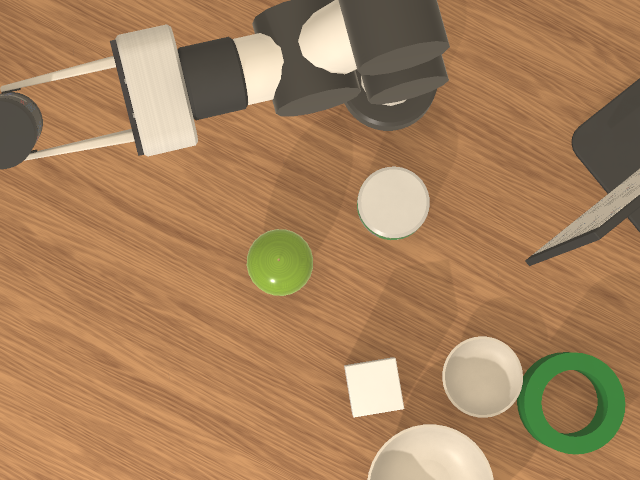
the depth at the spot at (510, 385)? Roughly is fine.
1.3 m
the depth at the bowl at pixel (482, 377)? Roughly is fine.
1.3 m
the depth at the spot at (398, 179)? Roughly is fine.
1.3 m
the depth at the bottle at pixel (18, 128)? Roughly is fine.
1.0 m
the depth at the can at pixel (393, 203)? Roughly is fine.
1.3 m
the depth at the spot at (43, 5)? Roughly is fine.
1.4 m
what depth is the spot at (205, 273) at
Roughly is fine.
1.3 m
